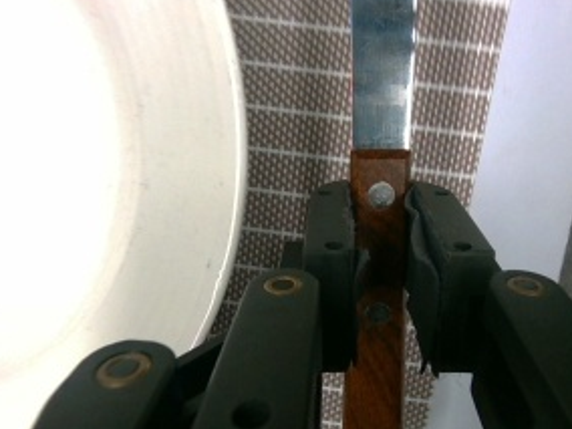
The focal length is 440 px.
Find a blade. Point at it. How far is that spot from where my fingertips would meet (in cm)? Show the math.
Where the fingertips would meet: at (387, 243), depth ≈ 11.2 cm
Blade: at (385, 119), depth ≈ 9.2 cm
Forward = object depth - fingertip depth = 9.2 - 11.2 = -2.0 cm
Right of the fingertips ≈ -0.2 cm
Down from the fingertips ≈ -2.6 cm
Straight-line distance = √(forward² + right² + down²) = √((-2.0)² + (-0.2)² + (-2.6)²) = 3.3 cm
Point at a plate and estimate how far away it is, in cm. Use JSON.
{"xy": [83, 109], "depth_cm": 12.8}
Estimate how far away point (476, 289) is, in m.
0.078
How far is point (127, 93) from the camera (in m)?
0.120
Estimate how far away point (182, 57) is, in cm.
10.6
